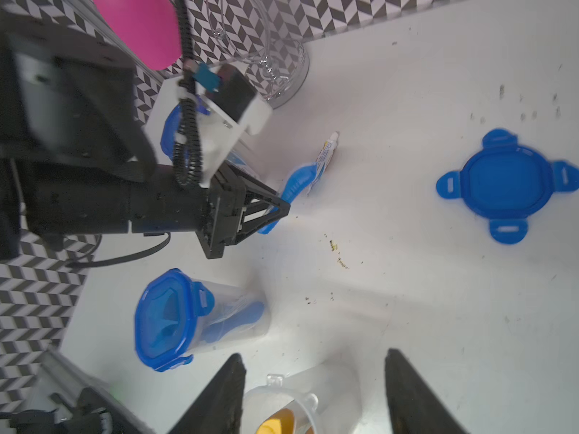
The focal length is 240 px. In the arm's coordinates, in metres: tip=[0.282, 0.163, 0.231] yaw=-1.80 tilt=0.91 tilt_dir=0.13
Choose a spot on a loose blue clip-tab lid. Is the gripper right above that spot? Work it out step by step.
Loose blue clip-tab lid: pixel (507, 184)
Going straight down, the gripper lands at: (381, 343)
Offset right in the image: about 0.149 m
Offset up in the image: about 0.152 m
Image right, in the arm's axes = (cos(yaw), sin(yaw)) = (cos(-1.80), sin(-1.80)) = (-0.227, -0.974)
Image up, in the arm's axes = (-sin(yaw), cos(yaw)) = (0.974, -0.227)
Move = offset right * image right + offset up * image up = 0.149 * (-0.227, -0.974) + 0.152 * (0.974, -0.227) = (0.114, -0.180) m
Target = tip + move = (0.282, 0.163) + (0.114, -0.180) = (0.396, -0.017) m
Distance to move = sqrt(0.114^2 + (-0.180)^2) = 0.213 m
Lined up (within 0.02 m)? 0.213 >= 0.02, so no
